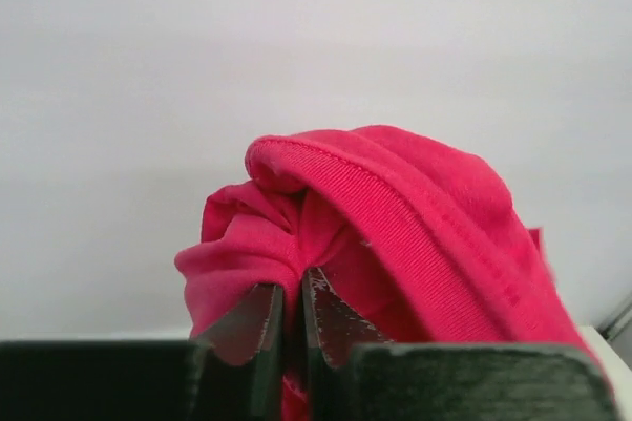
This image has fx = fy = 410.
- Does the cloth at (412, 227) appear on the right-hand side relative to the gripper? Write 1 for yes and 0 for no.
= 1
